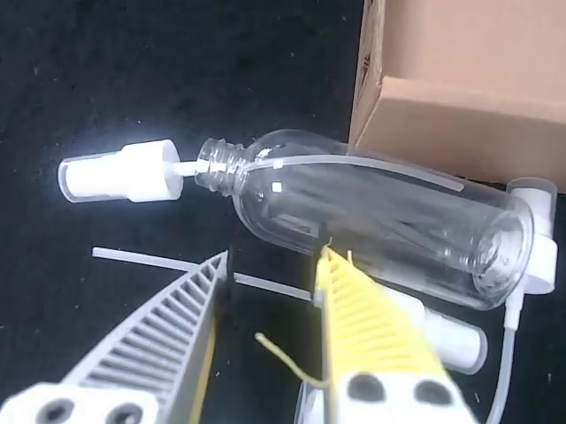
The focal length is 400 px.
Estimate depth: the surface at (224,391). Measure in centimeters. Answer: 14.9 cm.
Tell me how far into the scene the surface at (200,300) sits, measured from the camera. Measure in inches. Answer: 4.3 in.
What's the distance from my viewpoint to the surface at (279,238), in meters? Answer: 0.146 m.
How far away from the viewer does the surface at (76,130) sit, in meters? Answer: 0.190 m.
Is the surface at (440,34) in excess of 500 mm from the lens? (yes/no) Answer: No.
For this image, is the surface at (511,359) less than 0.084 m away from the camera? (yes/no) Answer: No.
